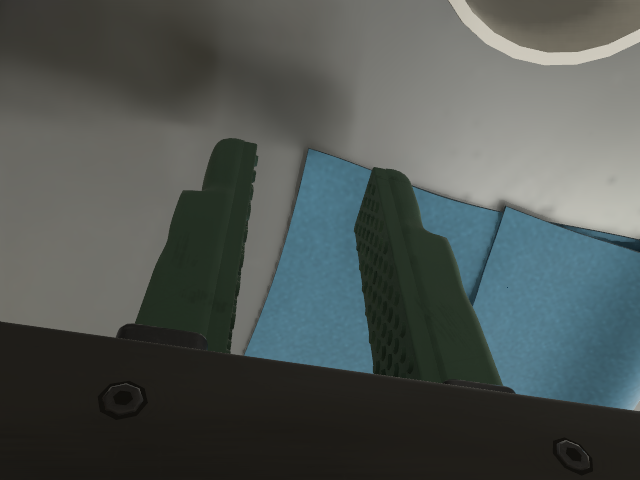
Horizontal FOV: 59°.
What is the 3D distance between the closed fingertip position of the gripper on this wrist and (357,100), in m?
0.04

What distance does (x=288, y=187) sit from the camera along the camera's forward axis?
7.11 inches

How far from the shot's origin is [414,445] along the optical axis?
0.06 metres

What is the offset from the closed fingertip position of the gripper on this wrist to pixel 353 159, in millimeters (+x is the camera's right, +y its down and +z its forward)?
(14, -11, 25)

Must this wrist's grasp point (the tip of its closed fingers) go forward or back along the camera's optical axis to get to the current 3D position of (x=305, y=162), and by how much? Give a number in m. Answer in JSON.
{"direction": "forward", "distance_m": 0.023}

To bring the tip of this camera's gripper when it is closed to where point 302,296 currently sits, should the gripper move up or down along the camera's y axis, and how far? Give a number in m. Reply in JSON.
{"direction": "down", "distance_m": 0.034}

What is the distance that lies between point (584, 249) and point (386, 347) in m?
0.12

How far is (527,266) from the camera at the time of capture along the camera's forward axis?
197 mm

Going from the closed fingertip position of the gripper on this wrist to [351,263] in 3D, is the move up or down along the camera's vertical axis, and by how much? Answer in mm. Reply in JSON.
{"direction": "down", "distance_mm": 22}

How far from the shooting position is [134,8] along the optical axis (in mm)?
154

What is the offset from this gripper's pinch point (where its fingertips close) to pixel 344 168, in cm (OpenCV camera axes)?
(1.1, -0.8, 2.5)

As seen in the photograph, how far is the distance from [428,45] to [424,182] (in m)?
0.04

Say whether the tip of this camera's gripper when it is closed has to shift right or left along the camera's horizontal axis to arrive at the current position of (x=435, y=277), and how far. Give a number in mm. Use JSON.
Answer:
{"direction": "right", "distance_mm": 26}

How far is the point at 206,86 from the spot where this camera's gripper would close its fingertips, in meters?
0.04

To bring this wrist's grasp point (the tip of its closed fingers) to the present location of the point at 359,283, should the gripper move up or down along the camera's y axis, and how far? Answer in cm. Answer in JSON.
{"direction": "down", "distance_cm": 2.9}

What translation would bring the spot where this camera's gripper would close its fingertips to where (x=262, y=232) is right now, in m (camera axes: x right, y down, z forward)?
(-0.016, 0.012, 0.036)

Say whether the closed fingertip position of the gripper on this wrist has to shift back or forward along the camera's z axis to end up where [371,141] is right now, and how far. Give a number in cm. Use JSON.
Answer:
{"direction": "forward", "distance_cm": 2.3}

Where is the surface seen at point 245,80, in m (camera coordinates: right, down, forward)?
(-0.022, -0.046, 0.164)

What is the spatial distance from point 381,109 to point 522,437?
0.399 ft

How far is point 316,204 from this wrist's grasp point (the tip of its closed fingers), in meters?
0.03
